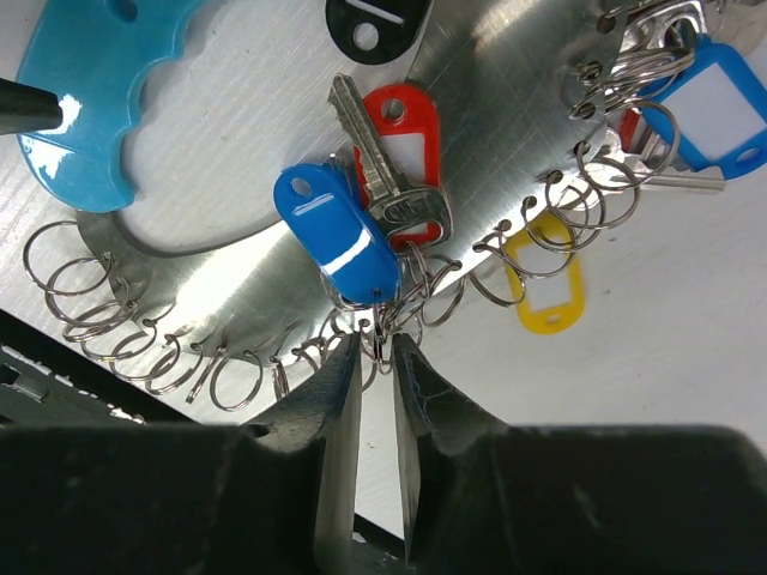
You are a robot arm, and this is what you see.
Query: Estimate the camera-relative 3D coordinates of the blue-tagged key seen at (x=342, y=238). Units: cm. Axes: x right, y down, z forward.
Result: (-1.2, -1.4, 13.3)
